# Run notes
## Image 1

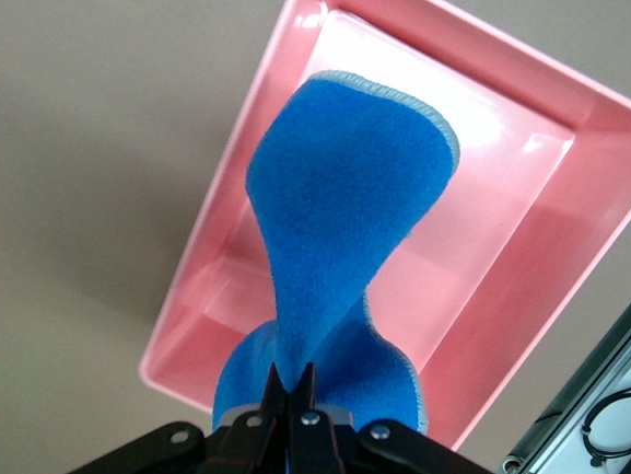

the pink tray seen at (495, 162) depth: 13.5 inches
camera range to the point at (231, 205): 13.2 inches
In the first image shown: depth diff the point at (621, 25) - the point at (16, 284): -4.7 inches
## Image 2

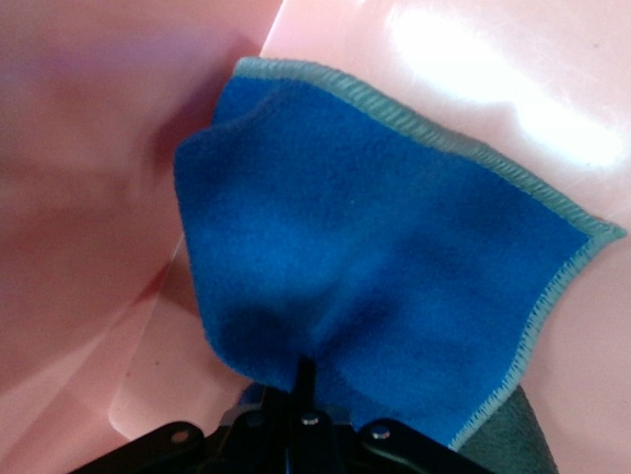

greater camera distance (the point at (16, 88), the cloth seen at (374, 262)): the cloth seen at (374, 262)
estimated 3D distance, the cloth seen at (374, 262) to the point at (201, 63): 3.4 inches
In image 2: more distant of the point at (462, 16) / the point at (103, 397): the point at (103, 397)
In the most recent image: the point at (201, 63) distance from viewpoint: 5.1 inches
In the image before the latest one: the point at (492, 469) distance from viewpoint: 17.3 inches
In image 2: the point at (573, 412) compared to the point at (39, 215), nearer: the point at (39, 215)
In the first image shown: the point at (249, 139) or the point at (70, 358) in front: the point at (249, 139)
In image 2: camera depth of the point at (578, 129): 5.0 inches
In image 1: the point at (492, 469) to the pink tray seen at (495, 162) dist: 12.6 inches
